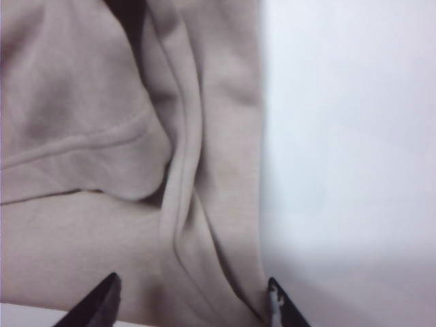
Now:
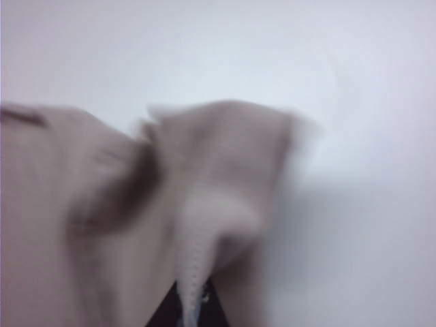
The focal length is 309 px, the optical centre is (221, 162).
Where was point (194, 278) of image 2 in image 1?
moved
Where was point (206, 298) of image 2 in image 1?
on the gripper
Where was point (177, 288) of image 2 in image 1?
on the gripper
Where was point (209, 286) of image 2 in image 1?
on the gripper
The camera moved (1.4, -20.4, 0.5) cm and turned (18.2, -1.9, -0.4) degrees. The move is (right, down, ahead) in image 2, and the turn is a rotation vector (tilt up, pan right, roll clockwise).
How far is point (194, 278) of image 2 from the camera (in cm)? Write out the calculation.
Match in image 1: it moved, so can't triangulate
Depth ≈ 9.4 cm
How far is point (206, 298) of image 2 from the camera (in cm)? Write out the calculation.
Match in image 1: it moves with the camera, so can't triangulate
Depth ≈ 8.5 cm
